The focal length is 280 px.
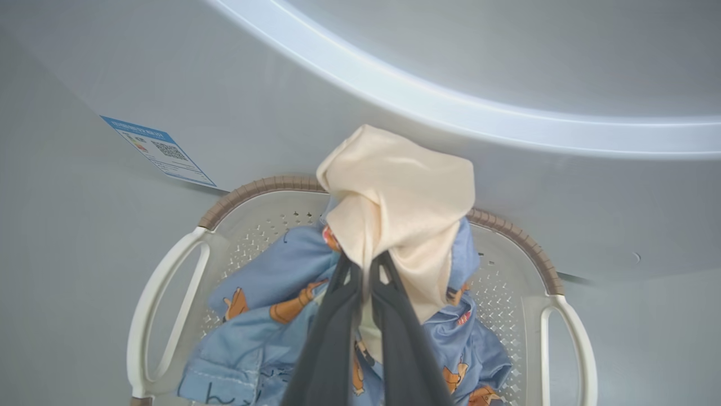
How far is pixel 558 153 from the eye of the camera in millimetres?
152

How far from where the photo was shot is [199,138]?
0.227 m

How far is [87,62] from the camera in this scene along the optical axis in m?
0.172

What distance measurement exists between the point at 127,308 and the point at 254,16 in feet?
1.098

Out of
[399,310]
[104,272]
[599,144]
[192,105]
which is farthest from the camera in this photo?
[104,272]

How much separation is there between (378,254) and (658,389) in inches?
19.34

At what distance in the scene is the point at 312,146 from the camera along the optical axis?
19.9 centimetres

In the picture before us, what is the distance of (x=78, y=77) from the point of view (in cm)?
18.9

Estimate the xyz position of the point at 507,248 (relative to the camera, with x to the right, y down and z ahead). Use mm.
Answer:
(124, 28, 232)

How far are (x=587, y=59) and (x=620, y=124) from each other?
0.153 feet

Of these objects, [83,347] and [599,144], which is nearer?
[599,144]

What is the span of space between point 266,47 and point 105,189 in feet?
1.152

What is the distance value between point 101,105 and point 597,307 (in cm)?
58.6

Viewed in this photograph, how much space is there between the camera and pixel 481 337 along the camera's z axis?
24.9cm

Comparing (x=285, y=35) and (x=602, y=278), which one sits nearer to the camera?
(x=285, y=35)

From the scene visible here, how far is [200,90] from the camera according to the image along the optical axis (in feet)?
0.562

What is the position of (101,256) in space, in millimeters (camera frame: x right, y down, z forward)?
(-304, 48, 312)

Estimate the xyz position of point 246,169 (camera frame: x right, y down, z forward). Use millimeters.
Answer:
(-106, -43, 256)

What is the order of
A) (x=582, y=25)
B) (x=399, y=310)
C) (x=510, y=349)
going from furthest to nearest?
1. (x=510, y=349)
2. (x=582, y=25)
3. (x=399, y=310)

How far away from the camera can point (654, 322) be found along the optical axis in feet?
1.178

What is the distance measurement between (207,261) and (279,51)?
15.6 cm

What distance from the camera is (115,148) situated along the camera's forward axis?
360 mm

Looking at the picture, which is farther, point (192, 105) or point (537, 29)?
point (192, 105)
